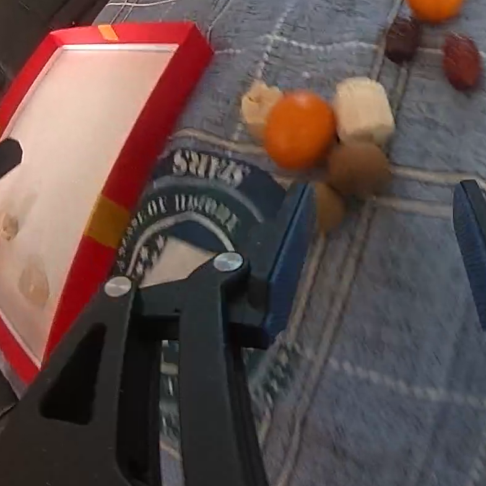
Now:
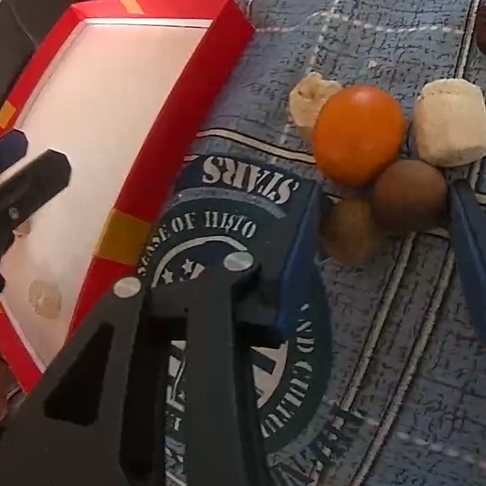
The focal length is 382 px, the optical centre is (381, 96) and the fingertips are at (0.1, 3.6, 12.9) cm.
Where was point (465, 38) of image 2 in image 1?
[379, 51]
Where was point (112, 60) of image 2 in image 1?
[90, 80]
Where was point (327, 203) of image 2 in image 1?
[276, 186]
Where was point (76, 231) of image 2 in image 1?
[64, 226]
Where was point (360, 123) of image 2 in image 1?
[301, 121]
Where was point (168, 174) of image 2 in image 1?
[144, 171]
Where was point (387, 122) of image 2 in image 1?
[321, 120]
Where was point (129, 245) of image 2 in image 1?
[112, 228]
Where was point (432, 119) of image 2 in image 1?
[346, 112]
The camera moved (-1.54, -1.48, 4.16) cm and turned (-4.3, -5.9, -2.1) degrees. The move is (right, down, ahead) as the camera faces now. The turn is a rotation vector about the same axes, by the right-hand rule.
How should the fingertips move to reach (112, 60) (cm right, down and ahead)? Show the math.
Match in image 1: (90, 80)
Lens distortion: too large to triangulate
Estimated depth ≈ 24.0 cm
Right of the camera ≈ -20.7 cm
Down from the camera ≈ -2.8 cm
From the fingertips = (right, down, depth) − fingertips = (-20.7, -2.8, 24.0) − (0.1, 3.6, 12.9) = (-20.8, -6.4, 11.1) cm
Between the fingers? no
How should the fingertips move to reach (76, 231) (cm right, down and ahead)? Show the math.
Match in image 1: (64, 226)
Lens distortion: large, but it has little effect on this depth
Corrected for the turn = (64, 226) rotated by (4.3, 5.9, 2.1) degrees = (127, 177)
Parallax in y = 177 − 231 = -54 px
Pixels from centre = 177 − 96 = 81 px
Depth = (focal length × move down − pixels from centre × move ahead) ÷ parallax = (382 × (-1.48) − 81 × 4.16) ÷ (-54) = (-565.36 − 336.96) ÷ (-54) = -902.32 ÷ (-54) = 16.7 cm
Right of the camera ≈ -18.7 cm
Down from the camera ≈ 8.3 cm
From the fingertips = (right, down, depth) − fingertips = (-18.7, 8.3, 16.7) − (0.1, 3.6, 12.9) = (-18.8, 4.7, 3.8) cm
Between the fingers? no
